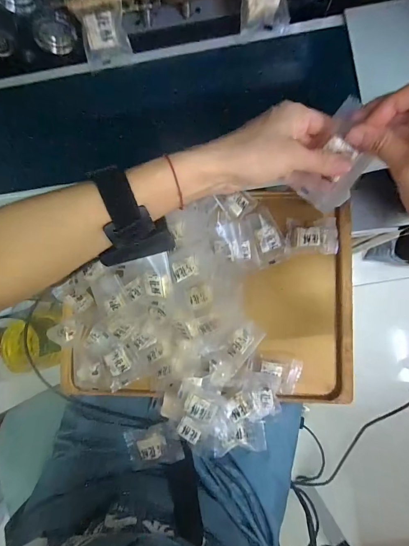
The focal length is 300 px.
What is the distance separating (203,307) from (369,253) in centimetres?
79.1

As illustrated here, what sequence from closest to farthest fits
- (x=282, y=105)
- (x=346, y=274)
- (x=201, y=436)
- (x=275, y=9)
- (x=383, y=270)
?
(x=282, y=105)
(x=275, y=9)
(x=201, y=436)
(x=346, y=274)
(x=383, y=270)

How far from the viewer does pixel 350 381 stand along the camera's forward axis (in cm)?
43.9

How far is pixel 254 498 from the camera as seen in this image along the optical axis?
40.0 cm

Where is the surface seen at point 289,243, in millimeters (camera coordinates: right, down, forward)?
(123, -41, 454)

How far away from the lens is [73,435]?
0.411 meters

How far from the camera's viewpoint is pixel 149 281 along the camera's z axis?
390 mm

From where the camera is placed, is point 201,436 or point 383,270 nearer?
point 201,436

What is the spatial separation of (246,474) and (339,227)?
14.81 inches

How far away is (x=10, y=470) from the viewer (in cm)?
51.9

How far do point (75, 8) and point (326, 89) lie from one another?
0.979 ft

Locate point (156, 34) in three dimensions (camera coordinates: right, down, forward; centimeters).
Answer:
(-6.3, -30.0, 39.1)

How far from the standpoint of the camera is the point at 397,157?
224 mm

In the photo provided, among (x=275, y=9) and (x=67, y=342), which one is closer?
(x=275, y=9)

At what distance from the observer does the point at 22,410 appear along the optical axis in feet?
1.832

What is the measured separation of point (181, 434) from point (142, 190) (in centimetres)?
33.8

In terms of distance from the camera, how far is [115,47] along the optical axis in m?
0.338

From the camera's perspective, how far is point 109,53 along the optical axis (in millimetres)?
341

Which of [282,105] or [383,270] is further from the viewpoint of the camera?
[383,270]

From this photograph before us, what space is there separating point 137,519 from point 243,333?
25.6 centimetres

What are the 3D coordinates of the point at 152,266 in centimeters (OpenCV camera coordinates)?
(-6.9, -0.6, 38.2)

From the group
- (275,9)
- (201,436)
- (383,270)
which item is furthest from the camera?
(383,270)

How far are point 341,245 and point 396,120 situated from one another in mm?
223
